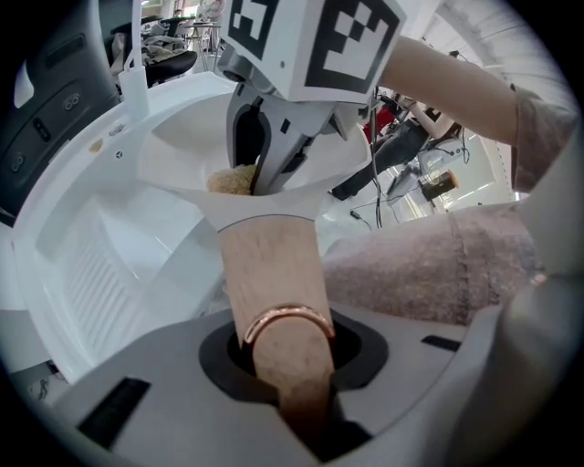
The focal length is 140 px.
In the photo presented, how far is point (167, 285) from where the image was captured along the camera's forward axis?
0.128 m

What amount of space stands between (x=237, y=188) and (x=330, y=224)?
50.33 inches

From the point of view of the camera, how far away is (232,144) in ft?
0.421

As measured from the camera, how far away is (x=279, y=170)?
108mm

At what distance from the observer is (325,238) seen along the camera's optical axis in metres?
1.256

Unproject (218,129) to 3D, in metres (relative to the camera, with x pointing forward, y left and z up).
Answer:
(0.221, 0.149, 0.208)

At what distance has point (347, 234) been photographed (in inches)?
54.41

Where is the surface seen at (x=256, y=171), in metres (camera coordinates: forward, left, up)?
(0.125, 0.034, 0.059)

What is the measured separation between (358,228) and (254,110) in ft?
5.238

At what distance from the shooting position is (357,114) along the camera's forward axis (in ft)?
0.251

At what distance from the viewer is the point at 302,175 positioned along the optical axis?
9.64 inches

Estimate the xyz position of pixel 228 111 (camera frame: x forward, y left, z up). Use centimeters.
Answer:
(10.7, 6.6, 12.5)

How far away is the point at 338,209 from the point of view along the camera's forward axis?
1.444 metres

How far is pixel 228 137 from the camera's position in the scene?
0.127 m
